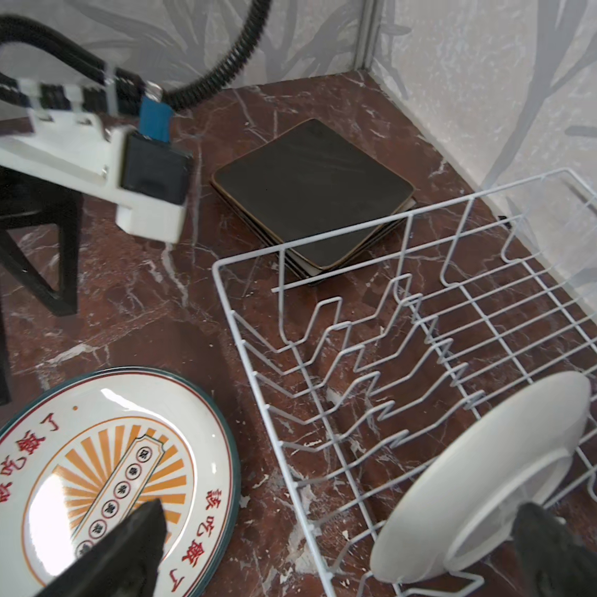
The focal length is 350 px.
To reach the dish rack at pixel (384, 349), does the round white plate at pixel (502, 467) need to go left or right, judging by the image?
Left
If the robot picked up the dish rack at pixel (384, 349) and carried it to the round white plate at pixel (502, 467), would that object end up farther from the camera or closer to it than where it started?
Closer
The round white plate at pixel (502, 467) remains still. In the picture, must the dish rack at pixel (384, 349) travel down or up to get to it?
Down
